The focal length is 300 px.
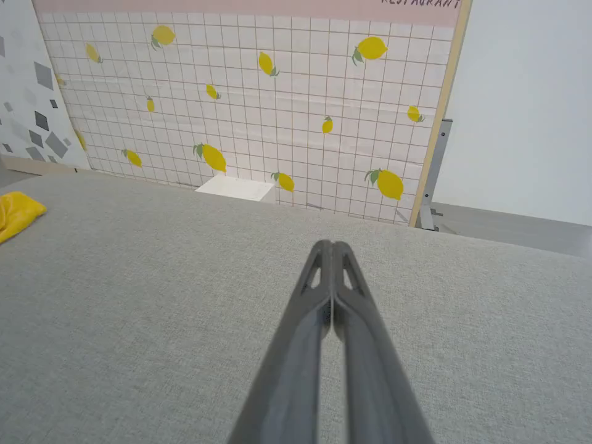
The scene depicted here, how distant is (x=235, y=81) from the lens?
895 millimetres

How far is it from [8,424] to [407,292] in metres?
0.340

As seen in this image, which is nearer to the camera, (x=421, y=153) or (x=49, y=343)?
(x=49, y=343)

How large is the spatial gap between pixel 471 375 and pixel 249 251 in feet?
0.834

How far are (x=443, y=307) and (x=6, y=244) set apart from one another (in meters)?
0.508

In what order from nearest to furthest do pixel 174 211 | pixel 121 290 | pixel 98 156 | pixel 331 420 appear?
pixel 331 420
pixel 121 290
pixel 174 211
pixel 98 156

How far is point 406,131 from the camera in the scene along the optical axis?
2.662ft

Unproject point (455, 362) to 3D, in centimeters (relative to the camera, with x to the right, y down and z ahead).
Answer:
(13.3, 11.7, 24.2)

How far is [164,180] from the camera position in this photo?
1165 mm

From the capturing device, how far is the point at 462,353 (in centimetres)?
25.0

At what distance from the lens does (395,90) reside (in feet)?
2.524

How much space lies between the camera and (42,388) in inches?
9.35

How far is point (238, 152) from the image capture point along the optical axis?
3.324 ft

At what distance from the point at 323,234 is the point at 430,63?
586 mm

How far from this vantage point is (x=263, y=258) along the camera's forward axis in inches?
14.14

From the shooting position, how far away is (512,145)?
0.898 meters

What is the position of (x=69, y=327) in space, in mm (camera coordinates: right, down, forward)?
(-199, 93, 280)

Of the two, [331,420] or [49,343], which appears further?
[49,343]

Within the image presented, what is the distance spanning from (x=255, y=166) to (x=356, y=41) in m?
0.477

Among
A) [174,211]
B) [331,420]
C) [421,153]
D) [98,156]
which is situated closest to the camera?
[331,420]

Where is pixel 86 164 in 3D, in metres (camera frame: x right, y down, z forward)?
(-0.821, -0.228, 1.254)

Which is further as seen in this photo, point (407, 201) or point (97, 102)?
point (97, 102)

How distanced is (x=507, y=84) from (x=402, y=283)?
33.07 inches
